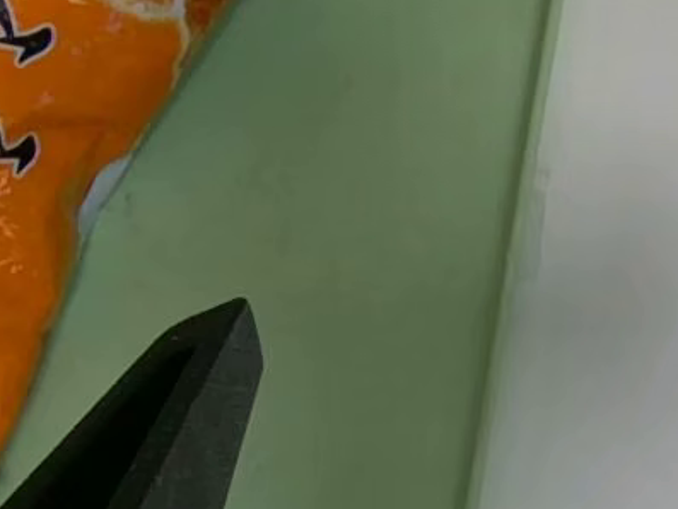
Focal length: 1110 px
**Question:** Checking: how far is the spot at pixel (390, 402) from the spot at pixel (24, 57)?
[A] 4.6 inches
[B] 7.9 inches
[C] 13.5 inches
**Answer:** A

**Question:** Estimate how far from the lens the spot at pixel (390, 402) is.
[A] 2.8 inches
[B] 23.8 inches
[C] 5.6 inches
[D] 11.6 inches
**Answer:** D

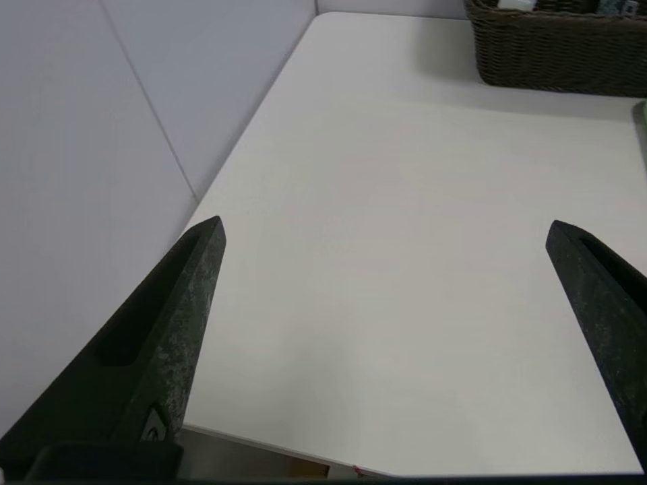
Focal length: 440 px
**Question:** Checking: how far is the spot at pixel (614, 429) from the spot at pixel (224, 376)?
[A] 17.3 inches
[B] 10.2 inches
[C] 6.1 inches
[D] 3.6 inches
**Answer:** B

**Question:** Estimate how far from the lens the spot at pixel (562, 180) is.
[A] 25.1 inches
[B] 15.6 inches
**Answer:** B

